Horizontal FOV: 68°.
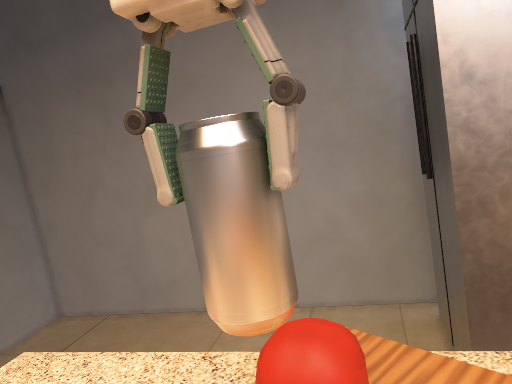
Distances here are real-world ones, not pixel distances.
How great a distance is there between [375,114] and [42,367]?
2.244 metres

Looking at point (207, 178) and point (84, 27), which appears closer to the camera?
point (207, 178)

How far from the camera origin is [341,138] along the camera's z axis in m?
2.499

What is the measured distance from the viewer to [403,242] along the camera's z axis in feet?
8.224

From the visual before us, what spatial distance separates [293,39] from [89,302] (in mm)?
2772

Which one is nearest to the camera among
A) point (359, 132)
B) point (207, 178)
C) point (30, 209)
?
point (207, 178)

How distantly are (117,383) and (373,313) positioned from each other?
2.252m

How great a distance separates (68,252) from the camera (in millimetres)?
3313

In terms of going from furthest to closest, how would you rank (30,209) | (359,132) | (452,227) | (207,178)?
(30,209)
(359,132)
(452,227)
(207,178)

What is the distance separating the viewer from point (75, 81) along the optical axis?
2987 mm

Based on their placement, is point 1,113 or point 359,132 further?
point 1,113

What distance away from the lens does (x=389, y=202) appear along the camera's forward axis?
2486mm

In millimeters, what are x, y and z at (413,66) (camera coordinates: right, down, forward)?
(705, -561, 1684)

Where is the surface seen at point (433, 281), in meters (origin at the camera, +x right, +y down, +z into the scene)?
(1.177, 0.594, 2.497)

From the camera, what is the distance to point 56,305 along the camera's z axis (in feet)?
11.301

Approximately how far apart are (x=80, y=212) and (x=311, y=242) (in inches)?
77.39

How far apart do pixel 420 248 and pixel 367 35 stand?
1410 millimetres

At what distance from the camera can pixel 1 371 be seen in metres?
0.668

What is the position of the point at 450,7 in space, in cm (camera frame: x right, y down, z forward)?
(67.4, -63.9, 130.4)

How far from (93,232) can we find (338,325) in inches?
124.90

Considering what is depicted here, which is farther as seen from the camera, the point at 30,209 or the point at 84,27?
the point at 30,209

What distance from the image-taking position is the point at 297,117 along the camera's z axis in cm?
21.0

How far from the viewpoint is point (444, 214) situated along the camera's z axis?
1.670 metres
